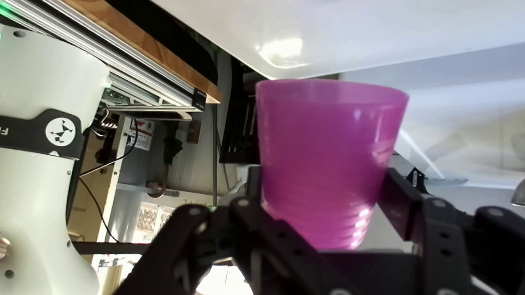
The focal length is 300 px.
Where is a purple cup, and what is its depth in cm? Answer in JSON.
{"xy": [328, 144], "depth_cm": 12.5}
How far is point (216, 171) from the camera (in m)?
1.737
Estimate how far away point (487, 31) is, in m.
0.171
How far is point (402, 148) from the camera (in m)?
0.494
